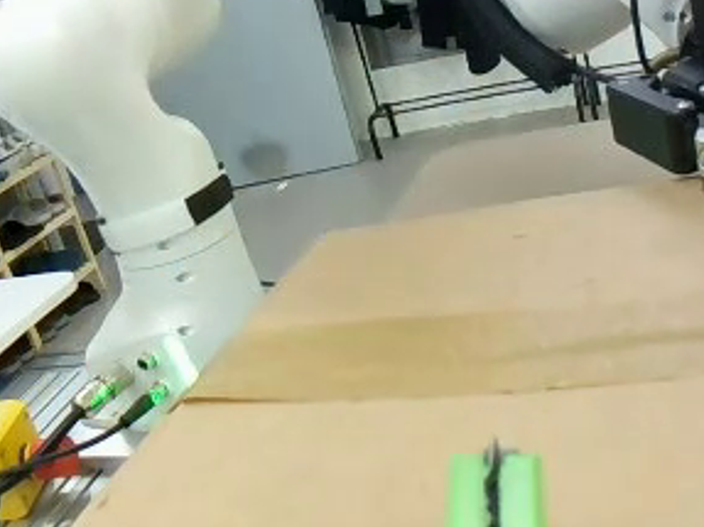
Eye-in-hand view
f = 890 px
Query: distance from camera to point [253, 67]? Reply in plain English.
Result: Its depth is about 401.5 cm.
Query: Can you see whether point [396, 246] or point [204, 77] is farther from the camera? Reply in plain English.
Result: Point [204, 77] is farther.
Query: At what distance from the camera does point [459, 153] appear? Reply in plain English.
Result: Approximately 80.4 cm.
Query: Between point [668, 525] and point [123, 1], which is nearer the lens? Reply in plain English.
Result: Point [668, 525].
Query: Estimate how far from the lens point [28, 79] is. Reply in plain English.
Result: About 56.8 cm.
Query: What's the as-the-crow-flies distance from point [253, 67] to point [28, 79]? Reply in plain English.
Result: About 354.4 cm.
